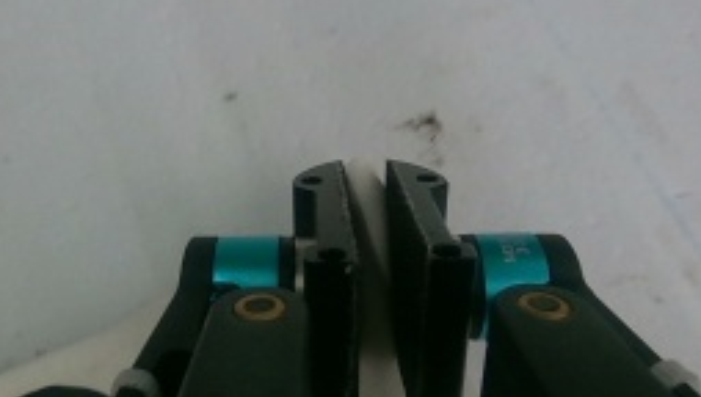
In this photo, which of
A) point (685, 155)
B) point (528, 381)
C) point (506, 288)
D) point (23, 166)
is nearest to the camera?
point (528, 381)

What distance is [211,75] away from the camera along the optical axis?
0.134m

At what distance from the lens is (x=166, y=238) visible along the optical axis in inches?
4.73

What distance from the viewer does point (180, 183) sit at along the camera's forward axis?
12.5 centimetres

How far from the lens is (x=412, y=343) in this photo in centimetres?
8.8

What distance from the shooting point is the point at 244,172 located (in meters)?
0.127

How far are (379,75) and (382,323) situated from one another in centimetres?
6.2

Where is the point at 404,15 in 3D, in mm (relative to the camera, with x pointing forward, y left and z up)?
(146, -12, 44)

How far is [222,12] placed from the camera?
0.140 m

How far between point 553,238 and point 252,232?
0.060 m

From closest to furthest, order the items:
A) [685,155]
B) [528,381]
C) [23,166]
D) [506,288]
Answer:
[528,381] < [506,288] < [23,166] < [685,155]

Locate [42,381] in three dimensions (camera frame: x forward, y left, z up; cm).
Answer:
(10.6, 5.7, -3.4)

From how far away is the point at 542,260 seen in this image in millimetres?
87

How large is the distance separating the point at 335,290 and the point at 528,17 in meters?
0.100

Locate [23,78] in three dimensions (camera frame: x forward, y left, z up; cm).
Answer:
(12.8, 7.2, 2.7)

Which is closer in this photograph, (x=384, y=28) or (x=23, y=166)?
(x=23, y=166)

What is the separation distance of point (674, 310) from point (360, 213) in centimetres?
7.1

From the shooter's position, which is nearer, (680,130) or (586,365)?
(586,365)

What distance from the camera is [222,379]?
0.059 meters

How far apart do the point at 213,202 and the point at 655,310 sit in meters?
0.094

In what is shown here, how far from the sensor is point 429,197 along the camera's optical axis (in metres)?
0.095

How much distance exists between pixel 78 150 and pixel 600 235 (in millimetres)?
113

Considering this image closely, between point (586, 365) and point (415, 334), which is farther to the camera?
point (415, 334)
